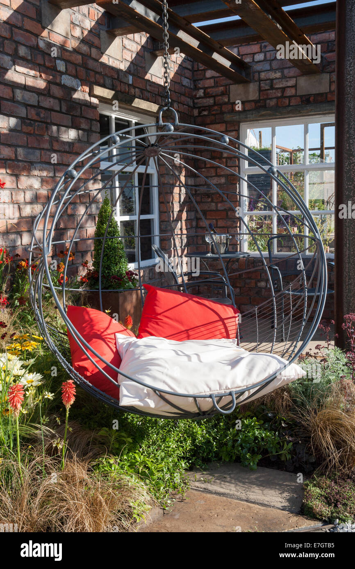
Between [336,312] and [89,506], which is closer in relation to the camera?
[89,506]

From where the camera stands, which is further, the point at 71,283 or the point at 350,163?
the point at 71,283

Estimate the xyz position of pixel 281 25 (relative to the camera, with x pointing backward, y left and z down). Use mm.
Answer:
(-4078, -876, -2176)

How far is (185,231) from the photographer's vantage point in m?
5.64

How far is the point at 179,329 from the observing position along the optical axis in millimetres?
2662

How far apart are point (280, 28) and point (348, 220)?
2.09 metres

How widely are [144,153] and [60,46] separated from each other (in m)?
1.72

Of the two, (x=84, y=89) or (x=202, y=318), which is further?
(x=84, y=89)

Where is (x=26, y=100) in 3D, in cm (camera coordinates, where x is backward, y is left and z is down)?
(-337, 105, -127)

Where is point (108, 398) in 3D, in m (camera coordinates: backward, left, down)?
(-1.97, 0.28, 0.46)

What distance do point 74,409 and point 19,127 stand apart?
203 cm

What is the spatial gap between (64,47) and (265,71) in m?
2.45

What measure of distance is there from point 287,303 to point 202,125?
249 centimetres

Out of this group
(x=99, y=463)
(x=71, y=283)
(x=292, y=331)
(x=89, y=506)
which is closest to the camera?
(x=89, y=506)

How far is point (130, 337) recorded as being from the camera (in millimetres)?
2453

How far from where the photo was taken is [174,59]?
5238mm

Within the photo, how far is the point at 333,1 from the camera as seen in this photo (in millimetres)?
4039

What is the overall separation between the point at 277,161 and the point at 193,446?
397 cm

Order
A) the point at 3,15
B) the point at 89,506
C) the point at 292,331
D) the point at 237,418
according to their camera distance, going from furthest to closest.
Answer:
the point at 292,331 > the point at 3,15 > the point at 237,418 > the point at 89,506

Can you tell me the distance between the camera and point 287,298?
4.41m

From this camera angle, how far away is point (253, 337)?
4395mm

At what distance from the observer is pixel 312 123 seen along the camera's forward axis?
5277 millimetres

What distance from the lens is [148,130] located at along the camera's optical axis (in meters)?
5.01
